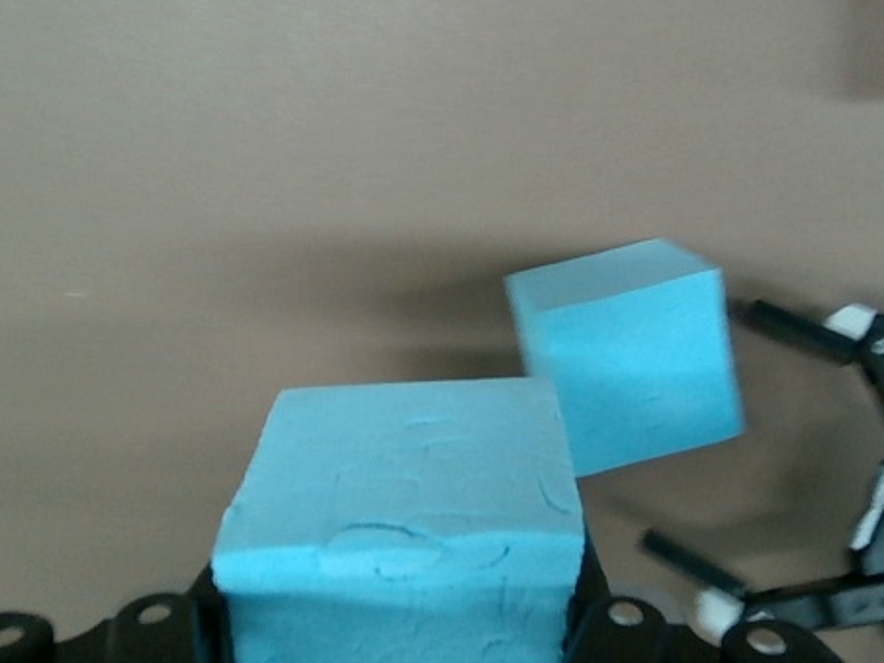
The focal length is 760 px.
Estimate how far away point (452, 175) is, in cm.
28.9
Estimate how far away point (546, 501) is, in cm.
13.2
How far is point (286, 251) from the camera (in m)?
0.290
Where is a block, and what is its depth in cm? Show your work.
Location: (397, 556)
Endpoints: (216, 548), (581, 548)
Span in the image = 581 - 216 = 365 px
Real span ≈ 5.9 cm
Depth = focal length * real span / span in the image = 760 * 5.9 / 365 = 12.3 cm
